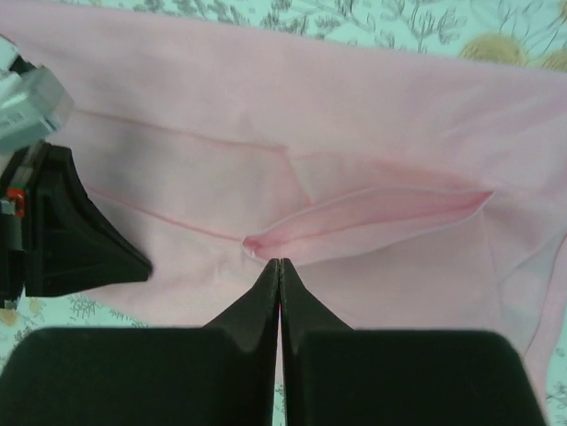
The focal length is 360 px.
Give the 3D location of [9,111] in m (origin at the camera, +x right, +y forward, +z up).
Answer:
(-0.140, 0.184, 0.052)

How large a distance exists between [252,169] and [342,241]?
0.289 feet

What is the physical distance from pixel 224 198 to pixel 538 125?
22.0 centimetres

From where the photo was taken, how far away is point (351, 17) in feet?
0.824

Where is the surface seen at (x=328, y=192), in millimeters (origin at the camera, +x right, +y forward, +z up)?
(33, 265, 15)

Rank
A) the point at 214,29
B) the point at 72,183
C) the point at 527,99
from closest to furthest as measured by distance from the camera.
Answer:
the point at 527,99
the point at 72,183
the point at 214,29

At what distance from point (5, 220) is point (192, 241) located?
0.129 metres

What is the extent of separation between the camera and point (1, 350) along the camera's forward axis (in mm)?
389

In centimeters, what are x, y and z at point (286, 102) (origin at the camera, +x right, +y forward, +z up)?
(0.2, 26.9, 8.1)

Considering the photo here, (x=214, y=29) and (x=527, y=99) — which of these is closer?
(x=527, y=99)

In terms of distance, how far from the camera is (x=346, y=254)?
26.4cm

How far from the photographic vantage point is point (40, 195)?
217mm

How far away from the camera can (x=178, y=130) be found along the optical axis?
299 millimetres

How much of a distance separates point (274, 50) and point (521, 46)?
161 millimetres

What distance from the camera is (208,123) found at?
0.954 feet

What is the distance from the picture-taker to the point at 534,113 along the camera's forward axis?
0.221 m

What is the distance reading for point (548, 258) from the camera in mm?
224

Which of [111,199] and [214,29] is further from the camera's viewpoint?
[111,199]

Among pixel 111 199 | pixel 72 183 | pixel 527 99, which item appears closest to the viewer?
pixel 527 99

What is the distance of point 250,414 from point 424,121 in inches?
9.03

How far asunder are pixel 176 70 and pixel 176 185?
0.094 metres

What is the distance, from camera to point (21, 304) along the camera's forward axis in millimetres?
375
